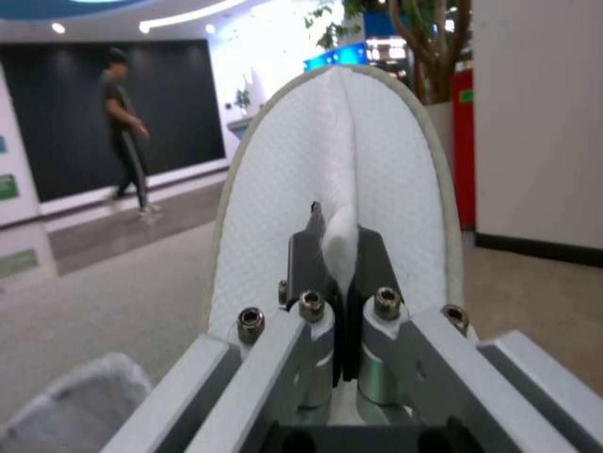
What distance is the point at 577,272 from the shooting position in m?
1.040

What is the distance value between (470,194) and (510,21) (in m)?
0.590

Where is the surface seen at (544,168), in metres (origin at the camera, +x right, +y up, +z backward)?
(0.882, 0.160, -1.103)

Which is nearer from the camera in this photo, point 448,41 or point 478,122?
point 478,122

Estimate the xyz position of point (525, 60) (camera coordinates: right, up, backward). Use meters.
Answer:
(0.812, 0.454, -1.100)

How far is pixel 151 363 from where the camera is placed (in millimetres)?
1118

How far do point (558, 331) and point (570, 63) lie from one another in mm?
669

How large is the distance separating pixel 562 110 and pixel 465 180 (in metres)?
0.493

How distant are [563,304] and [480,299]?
0.216 metres

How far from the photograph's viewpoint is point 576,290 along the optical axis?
0.954m

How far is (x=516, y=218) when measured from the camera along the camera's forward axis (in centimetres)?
120.0

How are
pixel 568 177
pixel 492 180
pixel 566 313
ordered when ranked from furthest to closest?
pixel 492 180
pixel 568 177
pixel 566 313

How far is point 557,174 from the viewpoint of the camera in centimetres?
107.5

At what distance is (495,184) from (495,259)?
0.757 feet

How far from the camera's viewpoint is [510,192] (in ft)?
3.950

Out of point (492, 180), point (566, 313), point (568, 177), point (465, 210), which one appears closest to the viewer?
point (566, 313)

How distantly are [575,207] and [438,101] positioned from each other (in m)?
0.795

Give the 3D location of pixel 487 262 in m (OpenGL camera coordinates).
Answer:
(0.740, -0.102, -1.214)

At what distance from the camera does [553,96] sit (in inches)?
41.34

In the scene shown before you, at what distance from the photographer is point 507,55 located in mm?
1144

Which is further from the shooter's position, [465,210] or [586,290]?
[465,210]

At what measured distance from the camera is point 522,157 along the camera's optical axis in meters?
1.150

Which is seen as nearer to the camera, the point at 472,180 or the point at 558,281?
the point at 558,281
